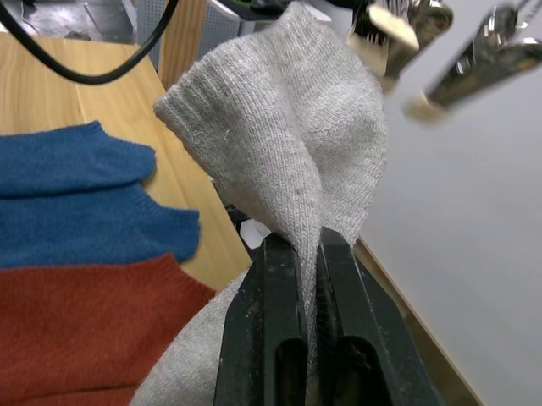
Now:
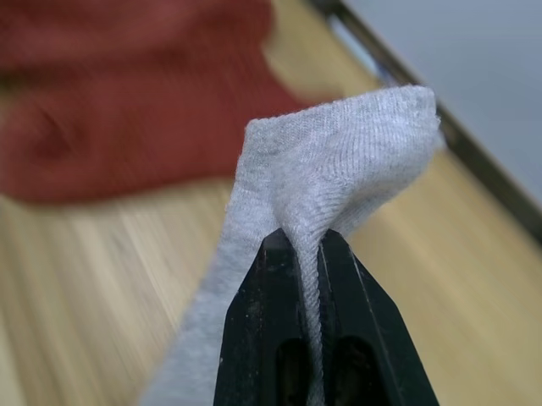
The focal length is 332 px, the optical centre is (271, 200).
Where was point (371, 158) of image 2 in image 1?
moved
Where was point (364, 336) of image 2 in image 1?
on the gripper
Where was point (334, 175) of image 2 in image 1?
moved
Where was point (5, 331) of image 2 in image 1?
out of view
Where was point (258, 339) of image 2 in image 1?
on the gripper
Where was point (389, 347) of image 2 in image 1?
on the gripper
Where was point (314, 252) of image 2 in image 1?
moved
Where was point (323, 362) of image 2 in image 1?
on the gripper
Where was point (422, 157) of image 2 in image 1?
moved
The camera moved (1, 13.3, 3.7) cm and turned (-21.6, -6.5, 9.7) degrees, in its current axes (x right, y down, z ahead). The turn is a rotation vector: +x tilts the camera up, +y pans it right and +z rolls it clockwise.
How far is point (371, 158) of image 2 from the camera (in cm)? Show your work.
Same point in image 1: it moved, so can't triangulate
Depth by eye ≈ 8.8 cm
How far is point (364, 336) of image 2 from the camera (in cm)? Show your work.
Same point in image 1: it moves with the camera, so can't triangulate
Depth by eye ≈ 5.9 cm
